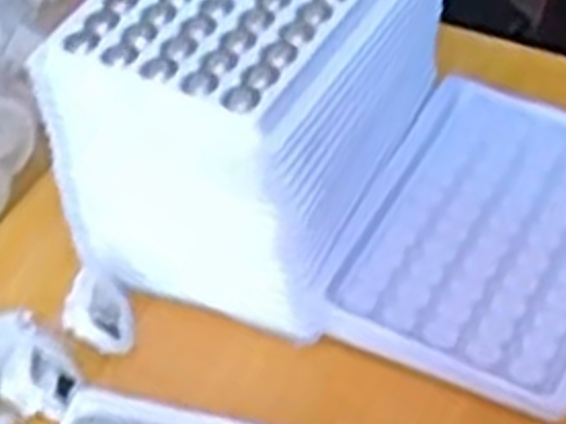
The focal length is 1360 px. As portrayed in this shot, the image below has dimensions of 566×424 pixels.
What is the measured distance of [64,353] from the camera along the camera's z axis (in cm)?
48.0

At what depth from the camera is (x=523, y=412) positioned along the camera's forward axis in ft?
1.473

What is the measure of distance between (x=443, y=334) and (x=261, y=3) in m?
0.128

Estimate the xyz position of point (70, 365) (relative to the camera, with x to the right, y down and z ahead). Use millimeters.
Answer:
(-75, 54, 479)

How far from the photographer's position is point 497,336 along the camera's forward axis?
46.3cm

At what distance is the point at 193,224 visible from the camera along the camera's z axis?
1.501 feet

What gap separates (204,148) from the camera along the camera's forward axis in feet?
1.409

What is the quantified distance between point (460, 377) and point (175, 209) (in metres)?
0.111

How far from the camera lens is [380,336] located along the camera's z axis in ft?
1.514

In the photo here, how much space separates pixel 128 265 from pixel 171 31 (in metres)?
0.093

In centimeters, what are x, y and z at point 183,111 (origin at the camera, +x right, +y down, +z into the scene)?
(-3.1, -3.1, 42.5)

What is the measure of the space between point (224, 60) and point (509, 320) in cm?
13.4

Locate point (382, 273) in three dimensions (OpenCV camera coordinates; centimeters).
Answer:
(3.5, 2.2, 47.9)

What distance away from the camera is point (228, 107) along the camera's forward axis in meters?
0.419

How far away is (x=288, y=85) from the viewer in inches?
16.70

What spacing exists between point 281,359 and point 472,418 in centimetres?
7.1

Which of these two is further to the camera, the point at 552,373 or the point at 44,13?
the point at 44,13

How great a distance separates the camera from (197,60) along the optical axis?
43.1 centimetres

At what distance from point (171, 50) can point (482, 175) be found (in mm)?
137

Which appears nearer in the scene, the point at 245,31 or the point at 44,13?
the point at 245,31
